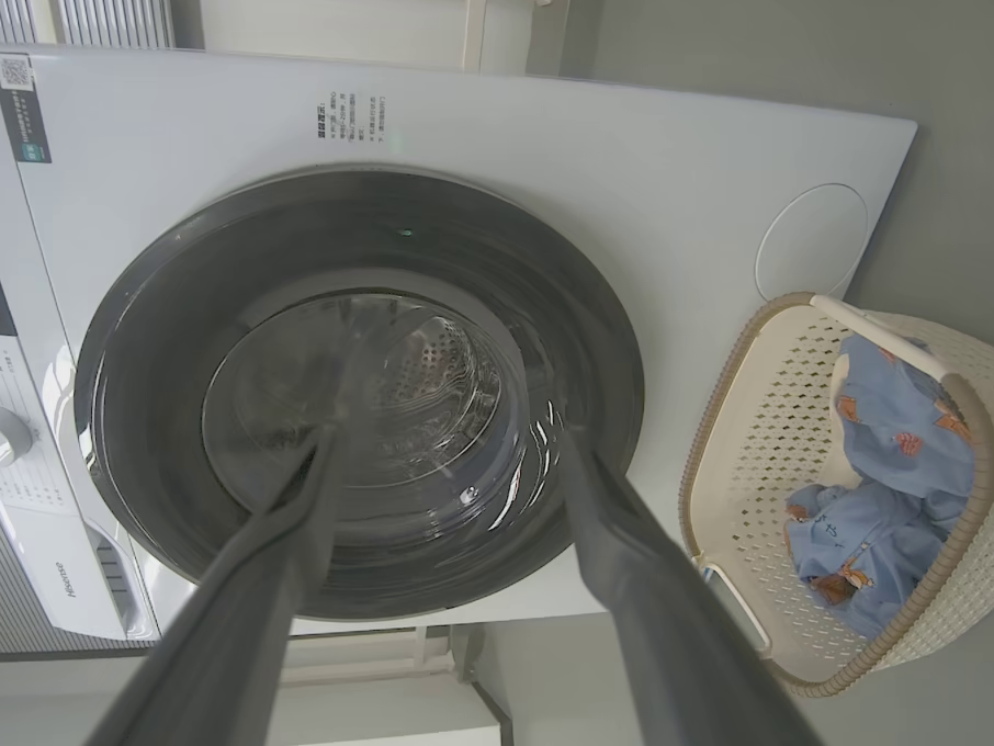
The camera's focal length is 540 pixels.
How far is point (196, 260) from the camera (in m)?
0.36
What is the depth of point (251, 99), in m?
0.37
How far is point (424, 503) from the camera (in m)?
0.61
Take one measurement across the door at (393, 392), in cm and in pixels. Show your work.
True size ≈ 45.1 cm
Edge pixels: (86, 403), (643, 384)
Apparent size = sqrt((643 - 86)^2 + (403 - 384)^2) = 557 px
